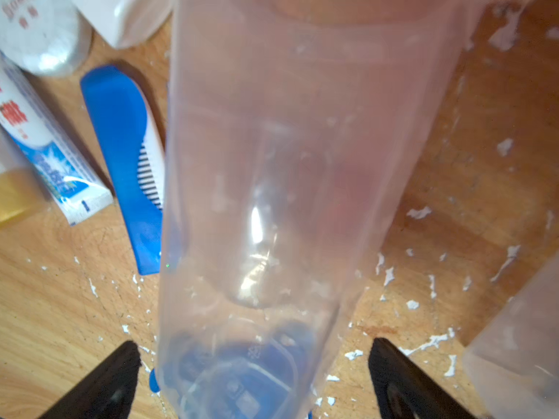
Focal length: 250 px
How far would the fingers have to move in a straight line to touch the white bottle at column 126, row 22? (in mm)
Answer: 136
